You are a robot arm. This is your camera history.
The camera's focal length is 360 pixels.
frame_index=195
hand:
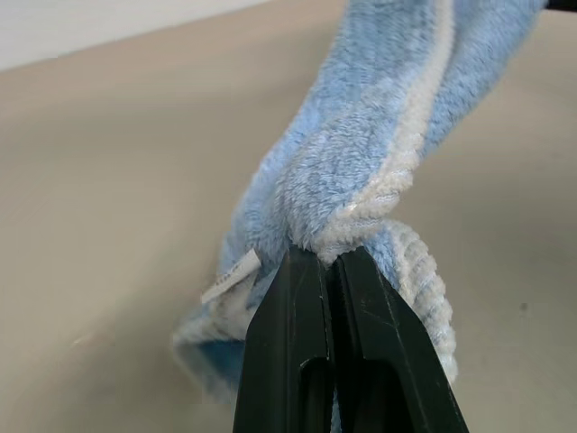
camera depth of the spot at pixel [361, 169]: 8.9 cm
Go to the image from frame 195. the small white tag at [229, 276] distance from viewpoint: 10.3 cm
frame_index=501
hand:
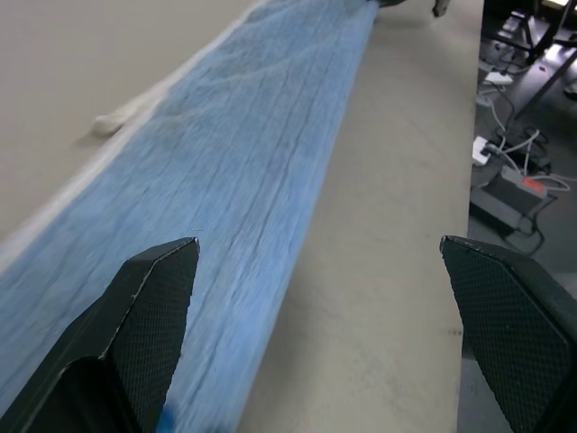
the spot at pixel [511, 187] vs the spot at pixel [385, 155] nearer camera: The spot at pixel [385, 155]
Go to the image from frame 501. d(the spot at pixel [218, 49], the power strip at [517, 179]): 109.7 cm
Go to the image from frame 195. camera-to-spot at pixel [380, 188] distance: 8.6 cm
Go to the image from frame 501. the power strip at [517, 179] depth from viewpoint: 105.9 cm
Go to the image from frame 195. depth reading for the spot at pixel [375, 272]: 7.5 cm
